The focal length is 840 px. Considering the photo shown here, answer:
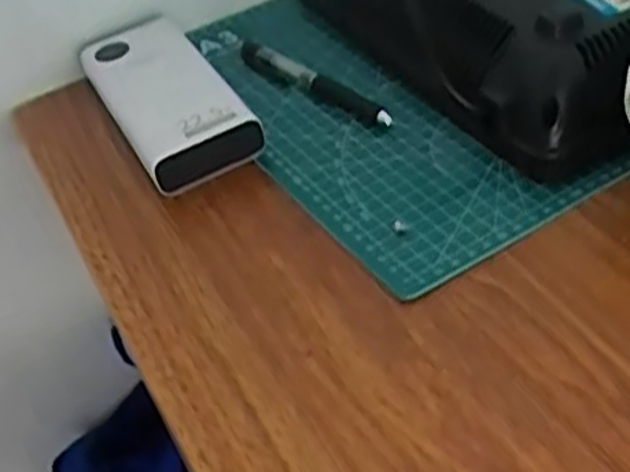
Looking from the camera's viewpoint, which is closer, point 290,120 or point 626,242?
point 626,242

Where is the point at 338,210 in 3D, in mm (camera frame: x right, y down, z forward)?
(12, -13, 441)

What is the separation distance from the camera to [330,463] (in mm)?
337

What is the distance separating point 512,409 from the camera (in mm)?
344

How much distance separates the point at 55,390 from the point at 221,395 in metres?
0.501

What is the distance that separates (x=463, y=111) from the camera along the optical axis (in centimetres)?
47.1

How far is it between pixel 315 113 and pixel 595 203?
0.567 feet

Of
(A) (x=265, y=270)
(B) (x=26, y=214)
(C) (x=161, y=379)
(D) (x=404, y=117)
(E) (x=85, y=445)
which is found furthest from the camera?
(E) (x=85, y=445)

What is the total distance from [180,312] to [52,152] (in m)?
0.158

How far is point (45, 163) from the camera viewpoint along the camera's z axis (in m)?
0.515

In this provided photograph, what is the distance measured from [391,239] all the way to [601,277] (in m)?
0.102

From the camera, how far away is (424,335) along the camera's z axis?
0.380m

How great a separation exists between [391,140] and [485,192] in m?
0.066

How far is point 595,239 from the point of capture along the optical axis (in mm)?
407

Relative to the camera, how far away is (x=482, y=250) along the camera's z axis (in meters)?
0.410

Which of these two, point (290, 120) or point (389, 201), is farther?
point (290, 120)

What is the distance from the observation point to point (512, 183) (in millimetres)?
442

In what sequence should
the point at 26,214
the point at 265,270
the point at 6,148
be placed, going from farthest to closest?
the point at 26,214
the point at 6,148
the point at 265,270

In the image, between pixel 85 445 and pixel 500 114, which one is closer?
pixel 500 114

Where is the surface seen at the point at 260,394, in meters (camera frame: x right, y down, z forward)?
(-0.024, 0.069, 0.366)

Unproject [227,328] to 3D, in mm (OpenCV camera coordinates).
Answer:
(-42, 44, 401)

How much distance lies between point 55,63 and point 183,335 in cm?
21.1

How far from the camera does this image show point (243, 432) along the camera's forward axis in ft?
1.150
